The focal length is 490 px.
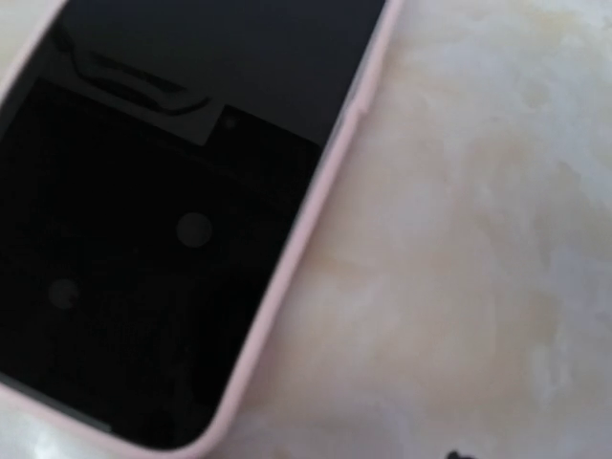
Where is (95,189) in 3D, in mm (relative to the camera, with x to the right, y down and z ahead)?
(-42, -8, 95)

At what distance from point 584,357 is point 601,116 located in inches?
2.87

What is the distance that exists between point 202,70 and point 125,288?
0.161 feet

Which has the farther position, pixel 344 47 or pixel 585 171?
pixel 585 171

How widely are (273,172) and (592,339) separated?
0.316 feet

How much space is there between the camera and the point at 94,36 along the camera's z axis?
0.101 meters

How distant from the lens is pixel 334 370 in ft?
0.351

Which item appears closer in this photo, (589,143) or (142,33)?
(142,33)

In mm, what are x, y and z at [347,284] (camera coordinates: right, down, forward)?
(11, 12, 111)

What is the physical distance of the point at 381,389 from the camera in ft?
0.353

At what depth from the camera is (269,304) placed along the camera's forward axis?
9.5 centimetres

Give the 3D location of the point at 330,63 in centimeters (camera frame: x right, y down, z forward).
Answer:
(0.7, -3.7, 10.7)

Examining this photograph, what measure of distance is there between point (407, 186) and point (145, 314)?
0.223ft

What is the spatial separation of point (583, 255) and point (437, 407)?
59 millimetres

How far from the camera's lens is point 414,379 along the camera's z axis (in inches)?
4.31

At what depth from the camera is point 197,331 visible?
3.62 inches

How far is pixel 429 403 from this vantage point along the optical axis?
0.357 ft

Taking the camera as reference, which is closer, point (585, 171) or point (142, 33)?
point (142, 33)

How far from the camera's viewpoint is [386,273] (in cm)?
11.3

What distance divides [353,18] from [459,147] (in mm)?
43

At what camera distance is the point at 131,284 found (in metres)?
0.092
